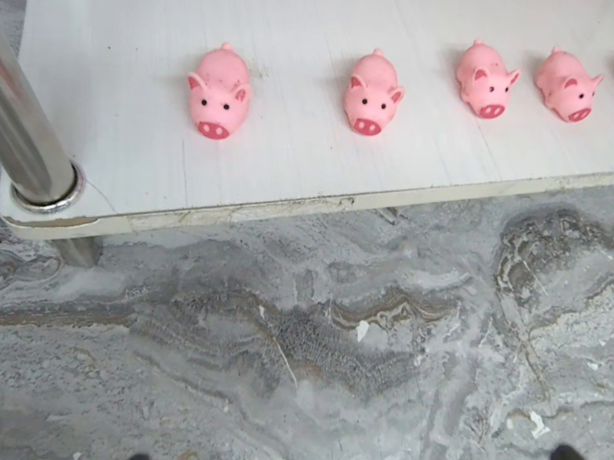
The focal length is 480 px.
true width of the pink pig near (218,85) (centimetres)	3
length of the pink pig near (218,85) (centimetres)	5
farther of the pink pig near (218,85) and the neighbour pig near (486,79)	neighbour pig
gripper opening for the neighbour pig near (486,79) (centimetres)	4
3D distance between the pink pig near (218,85) and the neighbour pig near (486,79) (centimetres)	16
